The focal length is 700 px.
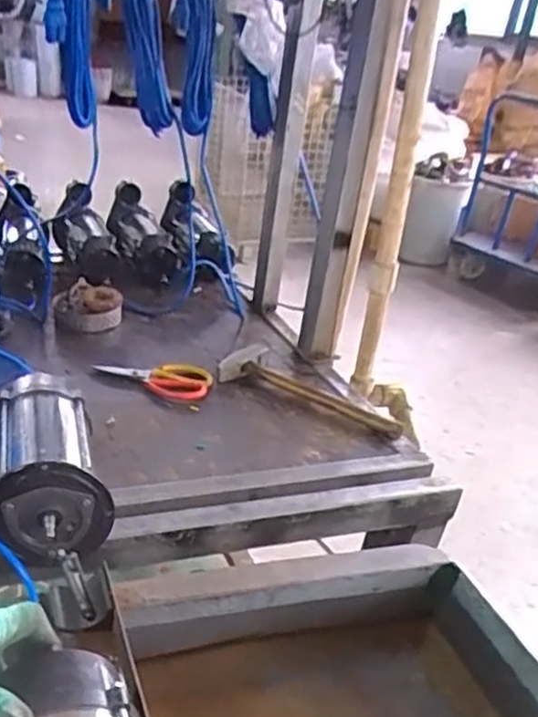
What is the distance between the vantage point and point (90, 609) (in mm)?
663

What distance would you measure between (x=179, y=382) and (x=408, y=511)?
430 millimetres

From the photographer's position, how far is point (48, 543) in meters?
0.73

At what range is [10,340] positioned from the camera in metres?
1.27

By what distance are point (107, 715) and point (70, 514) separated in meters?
0.31

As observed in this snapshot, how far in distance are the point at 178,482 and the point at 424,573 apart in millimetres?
333

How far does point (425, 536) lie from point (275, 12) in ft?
2.32

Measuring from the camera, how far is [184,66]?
4.302 feet

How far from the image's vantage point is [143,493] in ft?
2.94

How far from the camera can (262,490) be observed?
93.5 centimetres

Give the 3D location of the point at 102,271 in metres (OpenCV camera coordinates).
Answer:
(-0.374, -0.176, 1.586)

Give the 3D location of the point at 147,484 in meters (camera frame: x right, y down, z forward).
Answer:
(-0.164, 0.172, 0.909)

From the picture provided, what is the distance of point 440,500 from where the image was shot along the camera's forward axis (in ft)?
3.25

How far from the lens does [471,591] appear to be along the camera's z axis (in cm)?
83.3

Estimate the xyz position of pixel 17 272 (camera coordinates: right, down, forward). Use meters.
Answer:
(-0.552, -0.175, 1.541)

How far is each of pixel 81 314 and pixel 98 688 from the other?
0.96 metres

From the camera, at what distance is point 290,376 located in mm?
1237
